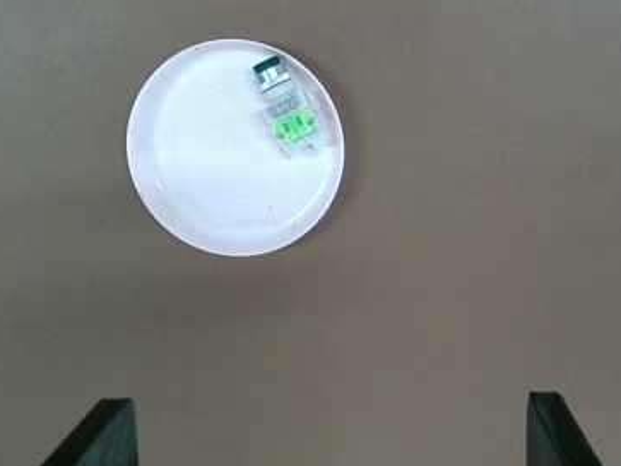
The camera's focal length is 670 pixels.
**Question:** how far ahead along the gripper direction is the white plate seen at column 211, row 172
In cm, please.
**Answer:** 41.5 cm.

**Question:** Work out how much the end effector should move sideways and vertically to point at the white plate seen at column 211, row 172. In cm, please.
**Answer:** Left: 13.6 cm, up: 1.4 cm.

